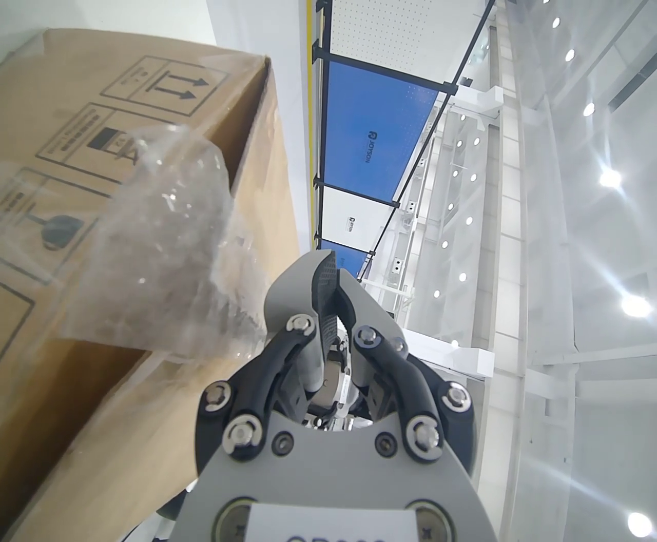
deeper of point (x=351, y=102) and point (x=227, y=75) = point (x=351, y=102)
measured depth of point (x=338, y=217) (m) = 3.65
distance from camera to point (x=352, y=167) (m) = 2.76
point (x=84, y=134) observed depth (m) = 0.09
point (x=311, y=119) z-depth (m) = 2.30
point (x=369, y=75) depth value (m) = 1.88
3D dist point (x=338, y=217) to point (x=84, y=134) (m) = 3.64
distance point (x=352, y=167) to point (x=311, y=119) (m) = 0.68
